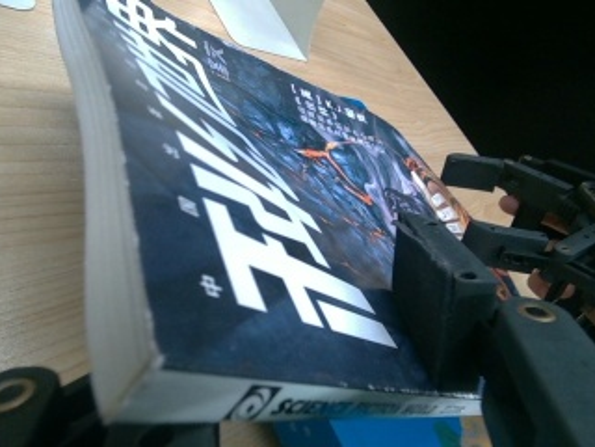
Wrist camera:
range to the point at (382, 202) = 20 centimetres
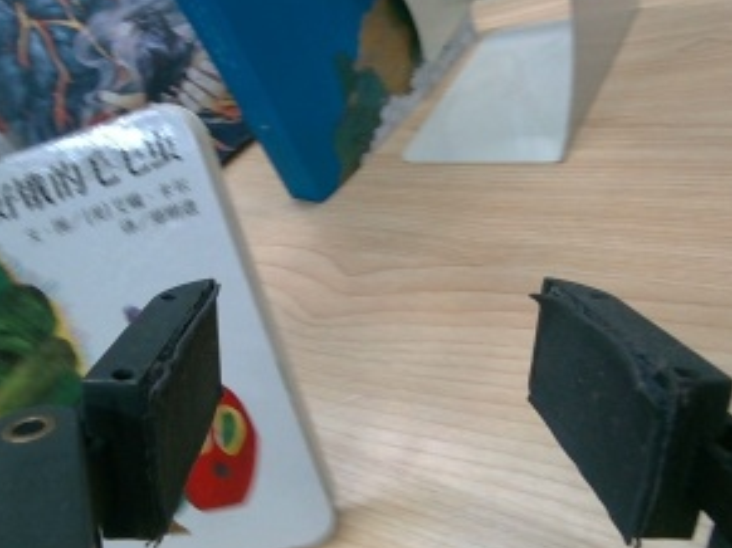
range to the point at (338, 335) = 22 centimetres
